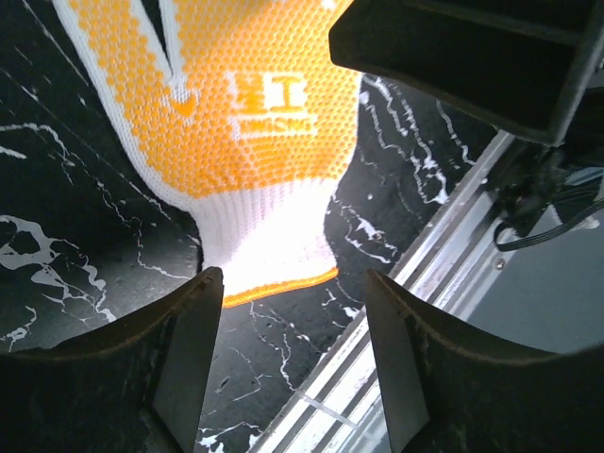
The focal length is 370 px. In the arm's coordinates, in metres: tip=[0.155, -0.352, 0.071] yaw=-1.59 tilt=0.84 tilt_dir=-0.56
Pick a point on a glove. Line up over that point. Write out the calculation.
Glove: pixel (236, 123)
Going straight down, the gripper lands at: (246, 250)
Offset right in the picture: about -0.004 m
Offset up in the picture: about 0.064 m
Picture right, in the arm's axes = (cos(yaw), sin(yaw)) = (cos(-1.59), sin(-1.59)) = (-0.019, -1.000)
Picture up, in the arm's axes = (-sin(yaw), cos(yaw)) = (1.000, -0.019)
Move = offset right * picture right + offset up * picture up = -0.004 * (-0.019, -1.000) + 0.064 * (1.000, -0.019) = (0.064, 0.003) m
Goal = tip + move = (0.155, -0.352) + (0.064, 0.003) = (0.219, -0.349) m
Length of the move = sqrt(0.064^2 + 0.003^2) = 0.064 m
Lined up to begin with (within 0.02 m)? 0.064 >= 0.02, so no
